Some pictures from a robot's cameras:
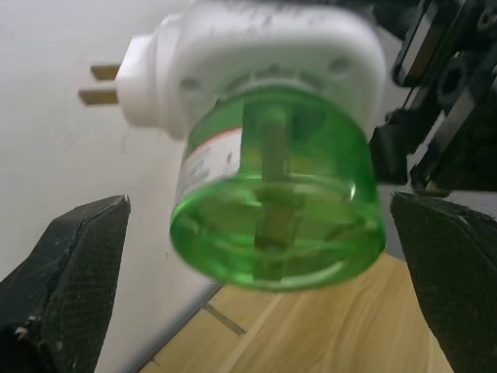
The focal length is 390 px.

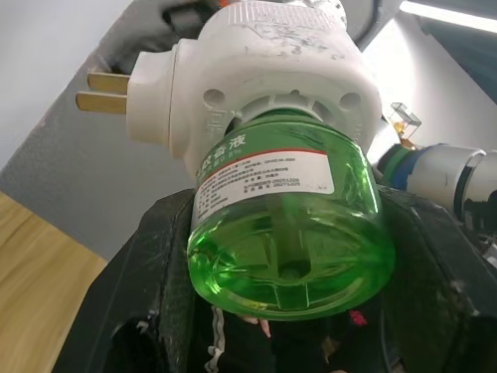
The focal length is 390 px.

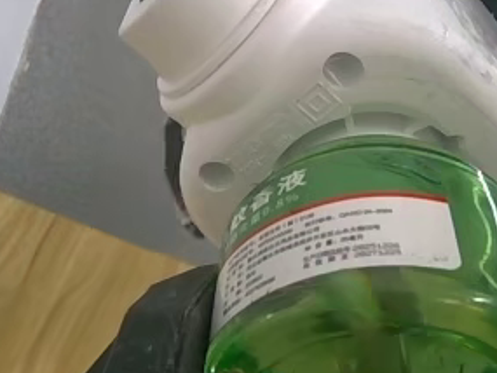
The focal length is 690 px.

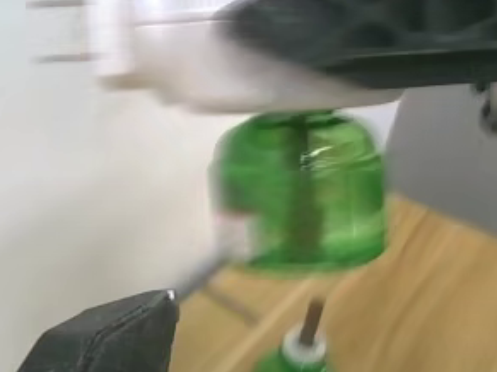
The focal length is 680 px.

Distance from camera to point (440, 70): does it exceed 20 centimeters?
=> no
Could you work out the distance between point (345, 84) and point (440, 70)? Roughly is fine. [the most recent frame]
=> 2 centimeters
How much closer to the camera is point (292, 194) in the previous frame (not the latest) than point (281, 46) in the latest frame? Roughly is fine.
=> 4 centimeters
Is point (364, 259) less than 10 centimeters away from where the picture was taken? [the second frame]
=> yes
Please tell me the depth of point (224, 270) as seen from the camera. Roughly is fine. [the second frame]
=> 8 centimeters
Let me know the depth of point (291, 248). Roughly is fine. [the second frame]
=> 8 centimeters
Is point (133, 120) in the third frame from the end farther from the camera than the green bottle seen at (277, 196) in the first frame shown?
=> yes
